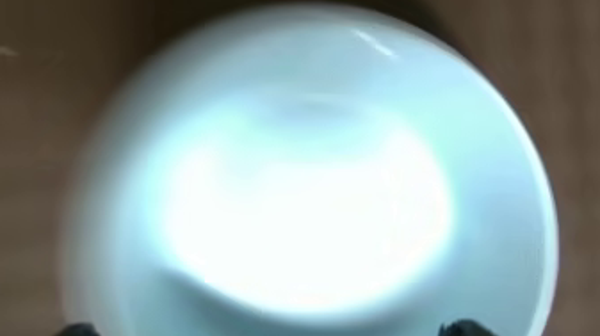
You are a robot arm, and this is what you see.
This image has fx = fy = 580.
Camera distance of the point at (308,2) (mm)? 204 mm
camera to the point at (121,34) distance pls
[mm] 197 mm
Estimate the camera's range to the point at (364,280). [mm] 206 mm
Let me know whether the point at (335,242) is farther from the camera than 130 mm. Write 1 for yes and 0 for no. 1
